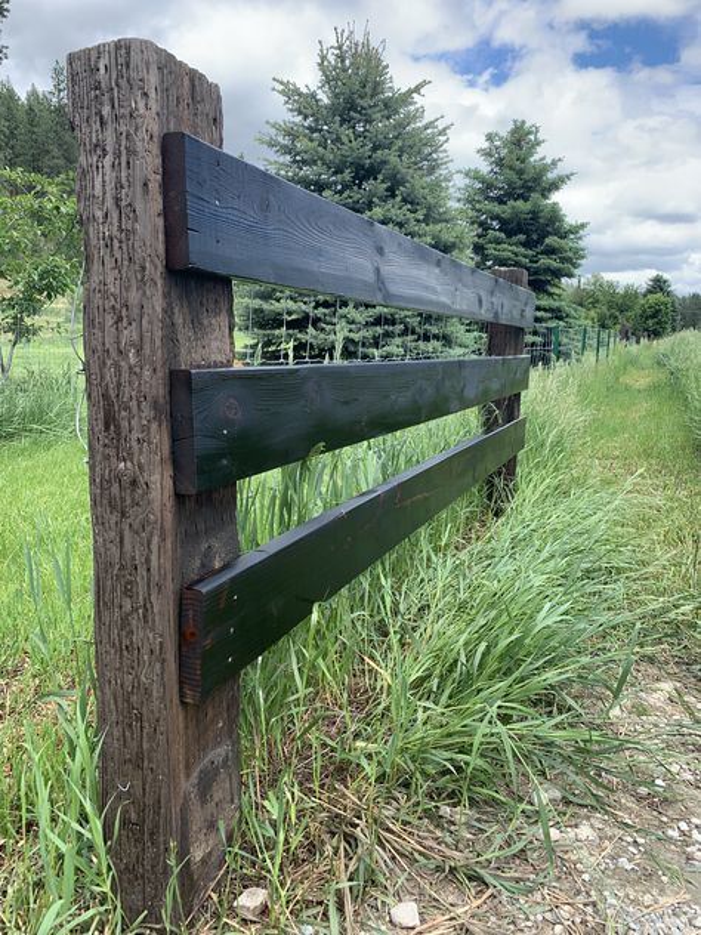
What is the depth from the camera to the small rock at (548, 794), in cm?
176.7
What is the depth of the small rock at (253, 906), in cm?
131.9
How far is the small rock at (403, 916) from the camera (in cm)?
135.6
